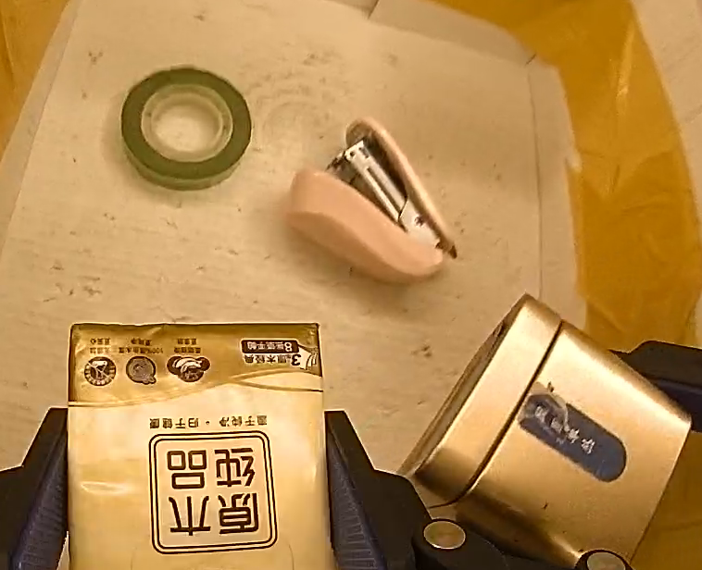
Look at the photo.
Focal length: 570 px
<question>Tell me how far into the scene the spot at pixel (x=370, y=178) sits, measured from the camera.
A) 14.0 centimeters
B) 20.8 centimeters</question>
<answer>B)</answer>
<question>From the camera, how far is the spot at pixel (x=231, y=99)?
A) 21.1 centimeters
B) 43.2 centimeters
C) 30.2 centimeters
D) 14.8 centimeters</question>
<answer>A)</answer>
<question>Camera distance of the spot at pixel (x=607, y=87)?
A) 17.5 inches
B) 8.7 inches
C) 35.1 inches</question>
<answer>B)</answer>
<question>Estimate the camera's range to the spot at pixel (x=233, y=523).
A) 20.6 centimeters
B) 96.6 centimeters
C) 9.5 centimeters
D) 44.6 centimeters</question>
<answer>C)</answer>
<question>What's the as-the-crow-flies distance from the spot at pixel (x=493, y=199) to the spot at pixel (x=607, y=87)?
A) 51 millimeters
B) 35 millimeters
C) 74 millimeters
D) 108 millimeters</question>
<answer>C)</answer>
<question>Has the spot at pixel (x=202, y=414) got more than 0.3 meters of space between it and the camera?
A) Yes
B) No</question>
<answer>B)</answer>
